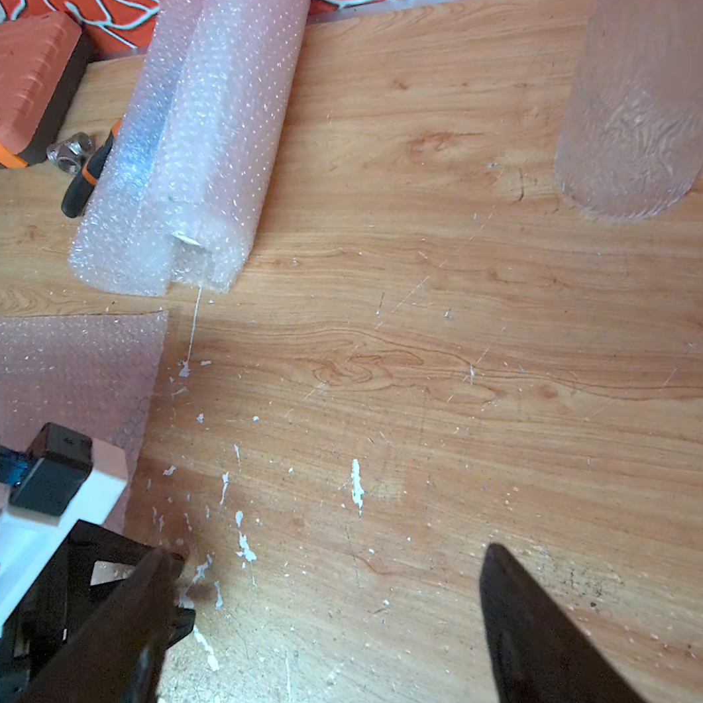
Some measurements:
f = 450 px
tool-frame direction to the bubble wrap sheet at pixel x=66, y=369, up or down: down
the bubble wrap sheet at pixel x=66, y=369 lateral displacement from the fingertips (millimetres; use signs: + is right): -256
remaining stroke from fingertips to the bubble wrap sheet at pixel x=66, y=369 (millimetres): 299
